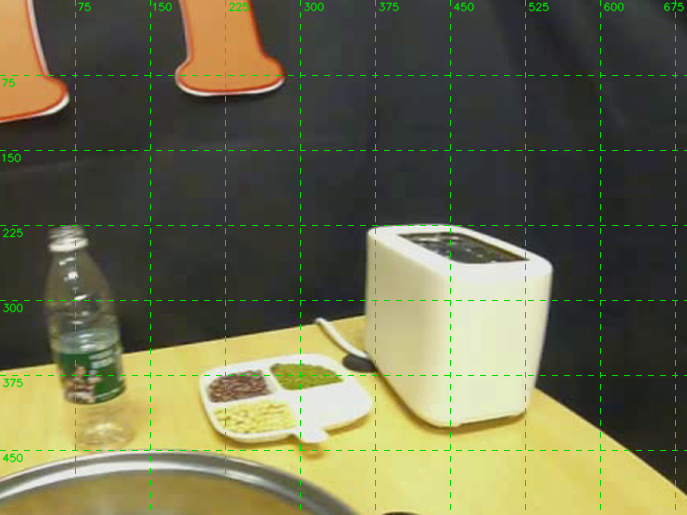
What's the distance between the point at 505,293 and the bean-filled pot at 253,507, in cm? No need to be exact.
26 centimetres

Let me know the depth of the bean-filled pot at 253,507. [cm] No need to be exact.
25 centimetres

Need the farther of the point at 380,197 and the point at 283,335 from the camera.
the point at 380,197

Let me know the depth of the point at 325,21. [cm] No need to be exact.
71 centimetres

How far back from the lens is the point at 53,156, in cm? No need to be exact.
57 centimetres

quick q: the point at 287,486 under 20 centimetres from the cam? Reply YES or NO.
NO

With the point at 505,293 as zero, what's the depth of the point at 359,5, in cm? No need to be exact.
34 centimetres

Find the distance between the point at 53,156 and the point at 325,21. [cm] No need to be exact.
46 centimetres

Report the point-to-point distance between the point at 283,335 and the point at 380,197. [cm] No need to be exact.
29 centimetres

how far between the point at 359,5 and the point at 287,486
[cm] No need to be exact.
75 centimetres

